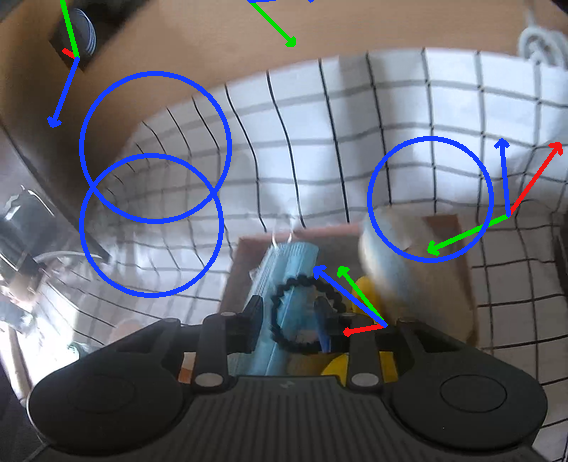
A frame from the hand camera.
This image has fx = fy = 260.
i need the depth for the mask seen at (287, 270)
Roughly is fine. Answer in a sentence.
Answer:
From the viewpoint of this photo, the mask seen at (287, 270) is 199 mm away.
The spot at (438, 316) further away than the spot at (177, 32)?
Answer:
no
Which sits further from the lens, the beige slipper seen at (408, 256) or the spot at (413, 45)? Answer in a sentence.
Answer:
Between the spot at (413, 45) and the beige slipper seen at (408, 256), the object deeper in the scene is the spot at (413, 45).
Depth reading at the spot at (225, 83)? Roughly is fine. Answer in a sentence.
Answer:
Measured from the camera, the spot at (225, 83) is 216 mm away.
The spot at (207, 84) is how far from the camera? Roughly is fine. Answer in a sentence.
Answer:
The range from the camera to the spot at (207, 84) is 221 mm.
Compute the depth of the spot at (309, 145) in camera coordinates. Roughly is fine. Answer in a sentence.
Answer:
Looking through the camera, the spot at (309, 145) is about 220 mm away.
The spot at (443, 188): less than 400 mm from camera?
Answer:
yes
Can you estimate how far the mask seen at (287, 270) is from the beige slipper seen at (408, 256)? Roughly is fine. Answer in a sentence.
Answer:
The straight-line distance between the beige slipper seen at (408, 256) and the mask seen at (287, 270) is 102 mm.
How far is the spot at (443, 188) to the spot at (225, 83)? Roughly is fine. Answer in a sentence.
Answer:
The direct distance between the spot at (443, 188) and the spot at (225, 83) works out to 220 mm.
